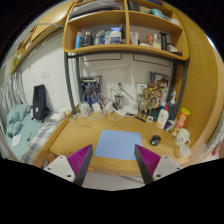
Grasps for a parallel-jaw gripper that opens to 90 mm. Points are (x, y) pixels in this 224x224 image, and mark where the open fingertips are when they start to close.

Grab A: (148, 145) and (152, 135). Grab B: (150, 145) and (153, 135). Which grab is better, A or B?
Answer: B

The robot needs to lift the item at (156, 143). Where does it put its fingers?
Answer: [[150, 138], [160, 144]]

